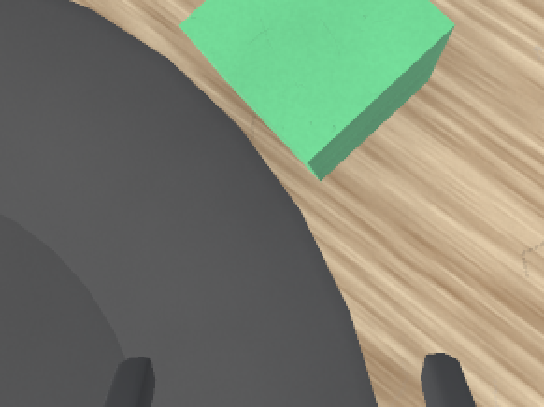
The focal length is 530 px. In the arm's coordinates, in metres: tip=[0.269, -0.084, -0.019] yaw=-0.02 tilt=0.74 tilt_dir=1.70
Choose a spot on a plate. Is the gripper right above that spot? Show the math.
Plate: at (58, 264)
Spot straight below the gripper: (290, 364)
Gap right in the image ≈ -0.054 m
Gap up in the image ≈ 0.018 m
Image right, in the arm's axes = (cos(yaw), sin(yaw)) = (cos(-0.02), sin(-0.02)) = (1.000, -0.020)
Image up, in the arm's axes = (-sin(yaw), cos(yaw)) = (0.020, 1.000)
Move = gap right × image right + gap up × image up = -0.054 × (1.000, -0.020) + 0.018 × (0.020, 1.000) = (-0.054, 0.019) m
Target = tip + move = (0.269, -0.084) + (-0.054, 0.019) = (0.215, -0.065) m
Length of the move = √((-0.054)² + 0.019²) = 0.057 m
Lined up (within 0.02 m)? 0.057 ≥ 0.02, so no
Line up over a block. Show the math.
Block: at (320, 38)
Spot straight below the gripper: (290, 364)
Gap right in the image ≈ 0.007 m
Gap up in the image ≈ 0.057 m
Image right, in the arm's axes = (cos(yaw), sin(yaw)) = (cos(-0.02), sin(-0.02)) = (1.000, -0.020)
Image up, in the arm's axes = (-sin(yaw), cos(yaw)) = (0.020, 1.000)
Move = gap right × image right + gap up × image up = 0.007 × (1.000, -0.020) + 0.057 × (0.020, 1.000) = (0.008, 0.057) m
Target = tip + move = (0.269, -0.084) + (0.008, 0.057) = (0.277, -0.027) m
Length of the move = √(0.008² + 0.057²) = 0.058 m
Lined up before the move (within 0.02 m)? 0.058 ≥ 0.02, so no
